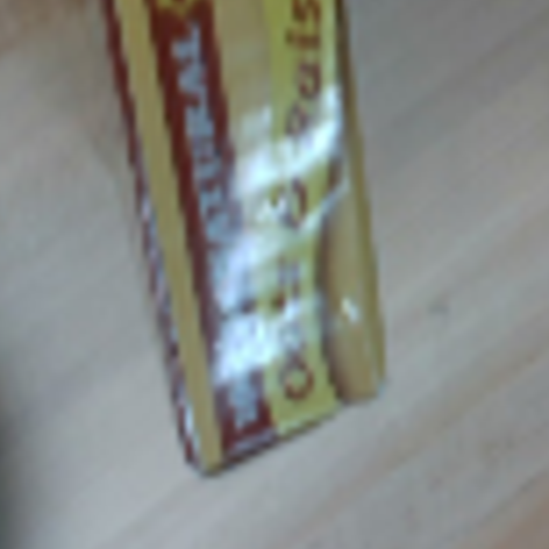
Along the camera's viewing axis, the spot at (117, 374) is 268 millimeters out.
Going straight from the spot at (388, 245) to the spot at (459, 545) covers 95 millimeters.
From the lens, the spot at (459, 545) is about 316 millimeters away.
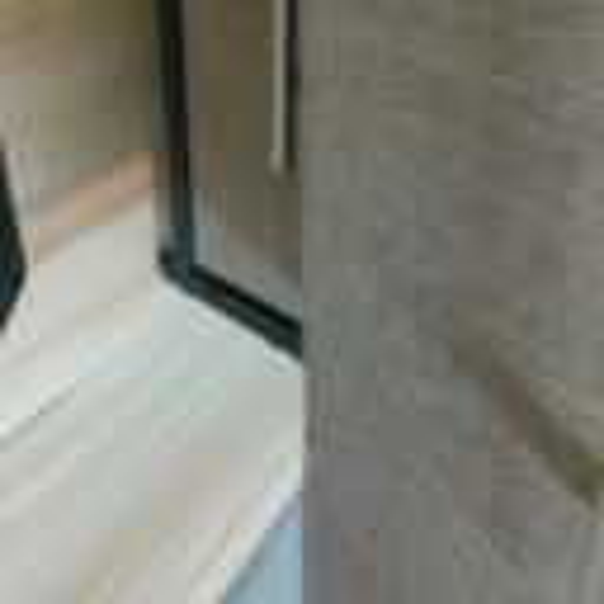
Along the camera's viewing axis, the spot at (125, 507) is 488 millimeters out.
Going straight from the pale bar handle @ (280, 82) to the spot at (125, 507) covers 304 millimeters.
From the lens, the pale bar handle @ (280, 82) is about 328 millimeters away.
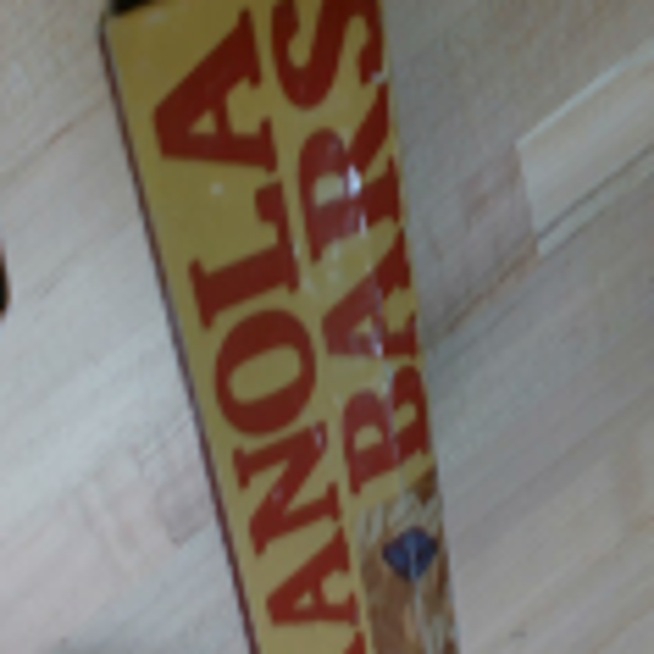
Along the camera's viewing axis, the spot at (19, 313) is 199 millimeters out.
Going straight from the spot at (19, 313) to the spot at (473, 296) covers 145 millimeters.
From the lens, the spot at (523, 379) is about 254 millimeters away.
